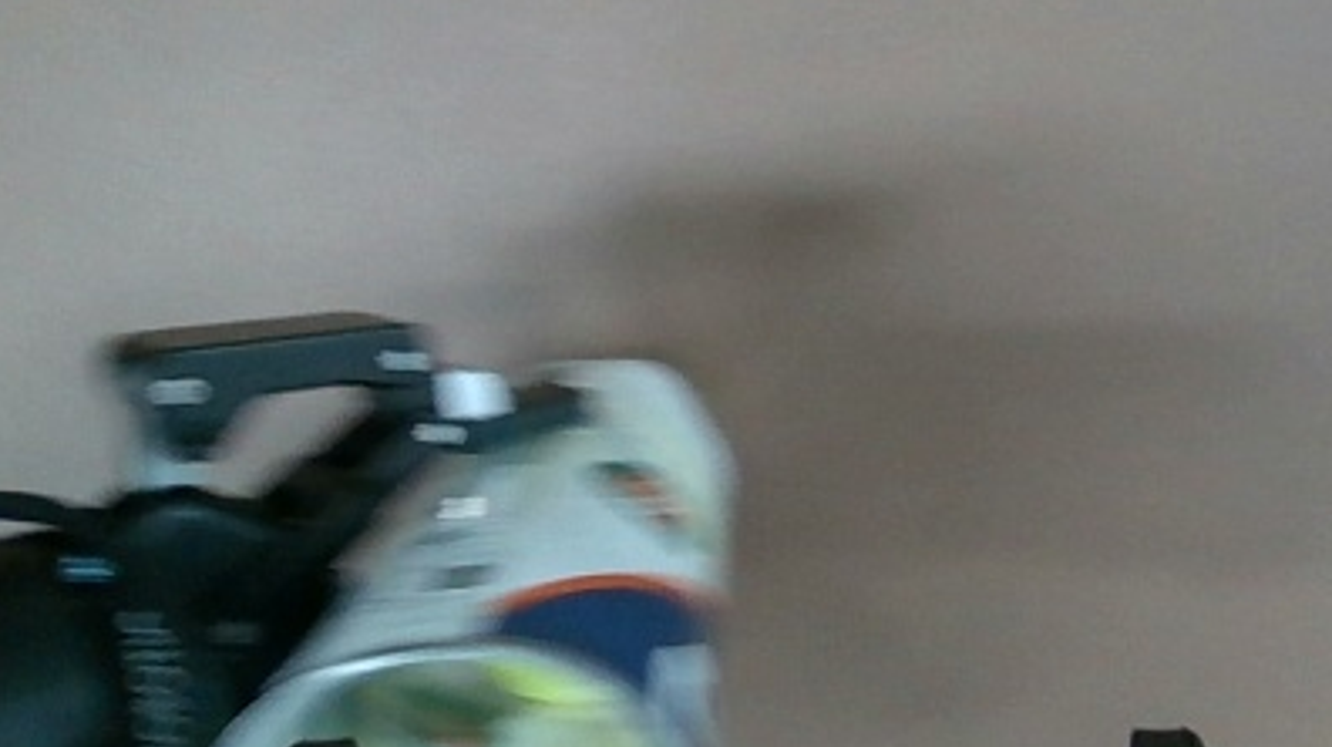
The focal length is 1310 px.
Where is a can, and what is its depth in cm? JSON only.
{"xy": [516, 657], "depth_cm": 20.1}
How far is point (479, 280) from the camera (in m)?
0.44
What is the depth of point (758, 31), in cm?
39.5
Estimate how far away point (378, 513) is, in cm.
28.1
